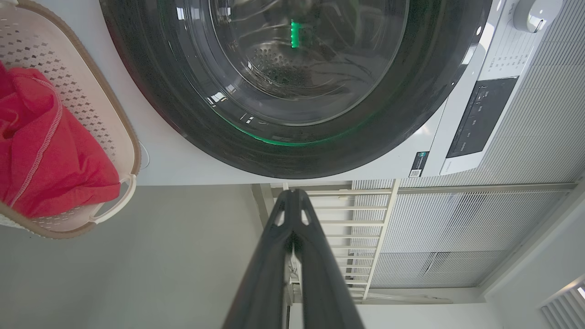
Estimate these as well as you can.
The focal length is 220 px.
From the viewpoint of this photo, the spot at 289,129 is 44.0 cm away.
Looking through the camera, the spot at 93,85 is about 36.6 cm away.
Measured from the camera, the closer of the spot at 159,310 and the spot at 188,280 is the spot at 159,310.
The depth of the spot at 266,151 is 43.3 cm.
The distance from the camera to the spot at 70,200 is 36.1 cm.
